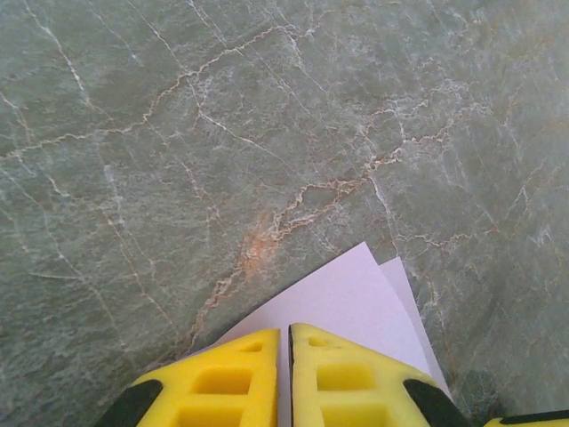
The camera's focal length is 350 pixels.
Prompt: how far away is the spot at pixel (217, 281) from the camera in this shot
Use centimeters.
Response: 9.5 centimeters.

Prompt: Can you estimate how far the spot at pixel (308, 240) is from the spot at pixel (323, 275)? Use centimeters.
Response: 1.3 centimeters.

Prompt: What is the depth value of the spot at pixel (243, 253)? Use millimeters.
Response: 102 millimeters.

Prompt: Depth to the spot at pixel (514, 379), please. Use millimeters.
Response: 163 millimeters.

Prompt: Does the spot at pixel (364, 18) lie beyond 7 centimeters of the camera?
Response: Yes.

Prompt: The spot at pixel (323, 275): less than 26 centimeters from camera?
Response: Yes.

